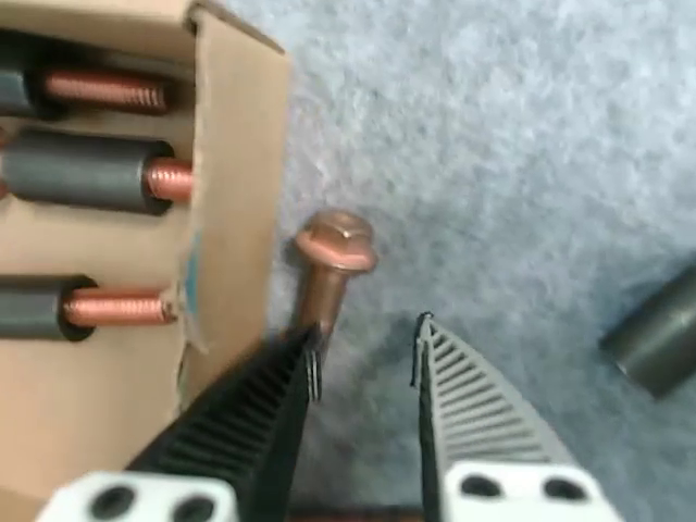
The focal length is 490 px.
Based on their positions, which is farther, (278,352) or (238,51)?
(278,352)

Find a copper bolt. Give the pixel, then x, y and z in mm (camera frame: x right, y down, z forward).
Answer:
(332, 262), at (-4, 0, 113)

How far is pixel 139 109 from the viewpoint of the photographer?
0.114 m

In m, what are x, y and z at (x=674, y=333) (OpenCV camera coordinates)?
(0.071, 0.016, 0.107)

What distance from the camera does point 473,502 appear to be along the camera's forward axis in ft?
0.231

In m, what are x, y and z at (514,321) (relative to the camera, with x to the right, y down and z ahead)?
(0.042, 0.015, 0.125)

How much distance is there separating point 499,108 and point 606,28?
0.086 ft

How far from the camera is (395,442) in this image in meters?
0.141

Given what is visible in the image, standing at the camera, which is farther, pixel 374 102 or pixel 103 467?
pixel 103 467

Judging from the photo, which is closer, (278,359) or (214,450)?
(214,450)

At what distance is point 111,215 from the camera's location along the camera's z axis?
130mm

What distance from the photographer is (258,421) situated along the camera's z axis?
9.2 cm

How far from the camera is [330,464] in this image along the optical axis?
0.146m

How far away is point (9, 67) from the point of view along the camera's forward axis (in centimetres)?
10.7

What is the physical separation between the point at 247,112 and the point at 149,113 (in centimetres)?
3.5

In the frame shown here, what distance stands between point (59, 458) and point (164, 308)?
0.075 metres

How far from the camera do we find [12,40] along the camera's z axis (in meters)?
0.108

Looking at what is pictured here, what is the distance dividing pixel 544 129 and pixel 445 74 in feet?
0.084
